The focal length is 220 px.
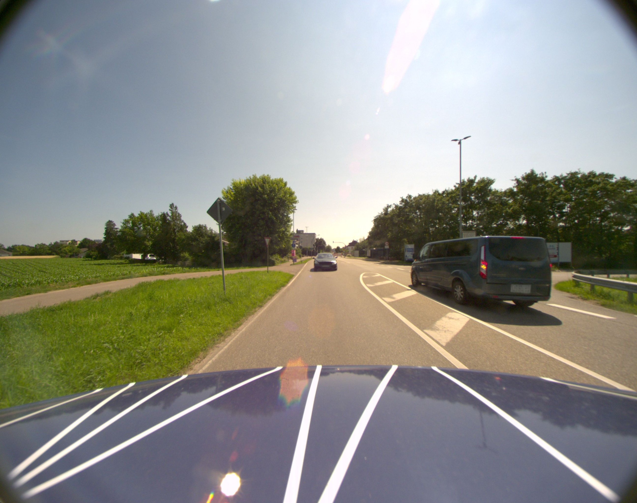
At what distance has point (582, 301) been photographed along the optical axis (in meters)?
4.38

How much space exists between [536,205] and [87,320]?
38.6 meters

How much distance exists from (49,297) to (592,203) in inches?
1862

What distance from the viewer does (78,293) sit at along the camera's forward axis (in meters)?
11.9

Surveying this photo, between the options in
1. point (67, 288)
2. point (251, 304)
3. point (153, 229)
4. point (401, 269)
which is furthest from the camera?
point (153, 229)

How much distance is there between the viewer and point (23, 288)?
1170cm

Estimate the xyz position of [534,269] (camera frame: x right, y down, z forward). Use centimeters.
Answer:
(426, 30, 443)

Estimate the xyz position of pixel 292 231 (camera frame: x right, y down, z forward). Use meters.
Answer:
(-4.62, -3.71, 37.87)

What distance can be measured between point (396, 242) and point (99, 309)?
1470 inches

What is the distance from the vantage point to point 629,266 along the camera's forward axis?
27.7m

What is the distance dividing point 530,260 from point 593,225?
36.7 m

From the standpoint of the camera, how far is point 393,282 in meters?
12.3

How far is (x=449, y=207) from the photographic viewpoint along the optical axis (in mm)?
29637

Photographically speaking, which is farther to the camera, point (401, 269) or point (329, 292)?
point (401, 269)

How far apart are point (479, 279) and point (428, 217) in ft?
88.6

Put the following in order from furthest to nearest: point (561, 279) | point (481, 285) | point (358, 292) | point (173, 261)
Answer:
point (173, 261) → point (358, 292) → point (481, 285) → point (561, 279)

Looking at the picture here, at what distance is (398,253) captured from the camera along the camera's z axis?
43.1m

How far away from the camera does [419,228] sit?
33.8m

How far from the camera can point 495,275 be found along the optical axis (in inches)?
203

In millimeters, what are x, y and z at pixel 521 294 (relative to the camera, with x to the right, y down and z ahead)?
(4051, 816, 4500)

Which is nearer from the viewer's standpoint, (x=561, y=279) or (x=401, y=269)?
(x=561, y=279)

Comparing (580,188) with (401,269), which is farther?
(580,188)

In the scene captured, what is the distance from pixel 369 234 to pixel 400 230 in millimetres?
24648
